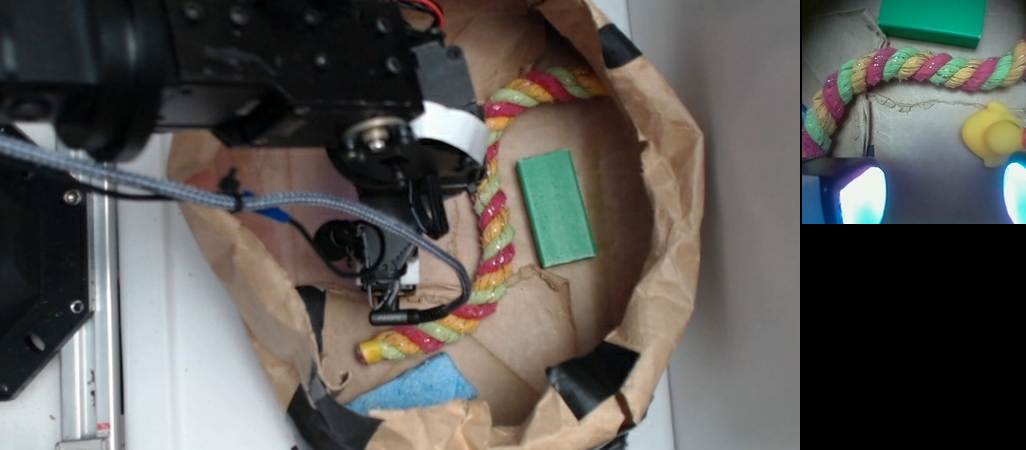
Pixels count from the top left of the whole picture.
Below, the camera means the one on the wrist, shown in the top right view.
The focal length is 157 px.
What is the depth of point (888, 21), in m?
0.089
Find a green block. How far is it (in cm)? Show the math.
Location: (932, 15)
Edge pixels: (878, 22), (983, 22)
Span in the image = 983 - 878 = 105 px
Actual span ≈ 6.1 cm
Depth = focal length × actual span / span in the image = 157 × 6.1 / 105 = 9.1 cm
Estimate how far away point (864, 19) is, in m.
0.102
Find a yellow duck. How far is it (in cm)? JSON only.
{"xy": [996, 134], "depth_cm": 7.7}
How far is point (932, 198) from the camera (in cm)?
9.5
